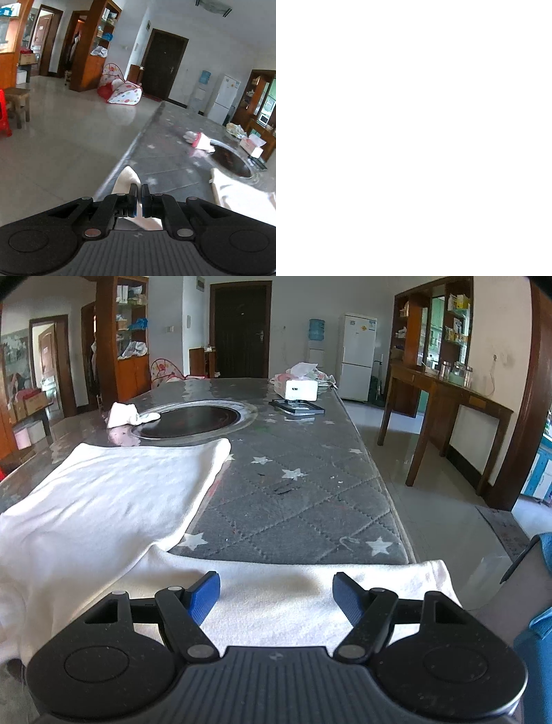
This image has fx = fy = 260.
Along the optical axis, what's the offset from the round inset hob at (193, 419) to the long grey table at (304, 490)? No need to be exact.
-21 centimetres
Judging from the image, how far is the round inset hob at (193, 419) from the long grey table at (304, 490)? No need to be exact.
33 centimetres
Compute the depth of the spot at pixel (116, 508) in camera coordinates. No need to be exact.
23 centimetres
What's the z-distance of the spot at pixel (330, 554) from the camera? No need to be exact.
20 centimetres
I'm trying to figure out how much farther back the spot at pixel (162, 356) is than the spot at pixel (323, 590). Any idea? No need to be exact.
281 centimetres
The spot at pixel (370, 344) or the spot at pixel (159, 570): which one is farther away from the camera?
the spot at pixel (370, 344)
